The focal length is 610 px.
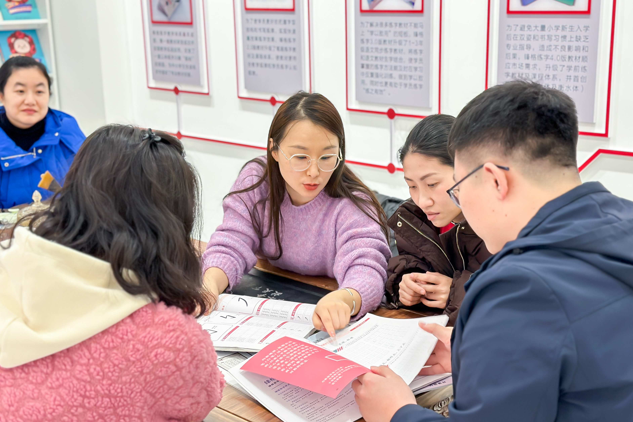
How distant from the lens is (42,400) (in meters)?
0.90

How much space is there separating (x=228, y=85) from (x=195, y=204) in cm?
267

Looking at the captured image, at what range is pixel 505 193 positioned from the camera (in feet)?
2.97

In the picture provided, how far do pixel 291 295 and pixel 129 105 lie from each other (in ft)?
9.94

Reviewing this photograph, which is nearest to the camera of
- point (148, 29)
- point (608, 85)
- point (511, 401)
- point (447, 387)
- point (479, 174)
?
point (511, 401)

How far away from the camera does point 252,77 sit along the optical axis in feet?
11.4

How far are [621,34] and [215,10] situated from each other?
2251 mm

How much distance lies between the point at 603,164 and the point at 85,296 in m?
2.07

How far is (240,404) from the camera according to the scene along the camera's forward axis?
1.15 meters

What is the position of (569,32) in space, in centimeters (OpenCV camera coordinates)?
(95, -67, 230)

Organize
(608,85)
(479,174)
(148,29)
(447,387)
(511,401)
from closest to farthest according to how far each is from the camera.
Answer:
(511,401) → (479,174) → (447,387) → (608,85) → (148,29)

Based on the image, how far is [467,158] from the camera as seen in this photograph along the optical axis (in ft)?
3.14

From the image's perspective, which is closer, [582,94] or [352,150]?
[582,94]

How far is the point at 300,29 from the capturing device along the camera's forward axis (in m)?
3.18

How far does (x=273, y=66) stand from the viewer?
3365mm

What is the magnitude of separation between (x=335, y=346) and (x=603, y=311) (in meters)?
0.64

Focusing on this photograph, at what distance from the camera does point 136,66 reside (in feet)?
13.6

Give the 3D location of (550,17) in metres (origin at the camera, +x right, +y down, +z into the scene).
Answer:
(0.89, -0.74, 2.33)

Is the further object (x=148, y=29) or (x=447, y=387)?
(x=148, y=29)

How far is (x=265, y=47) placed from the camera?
3.38 m

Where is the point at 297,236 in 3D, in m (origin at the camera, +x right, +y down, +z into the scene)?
(-0.06, 0.08, 1.89)

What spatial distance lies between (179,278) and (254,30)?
2.67m
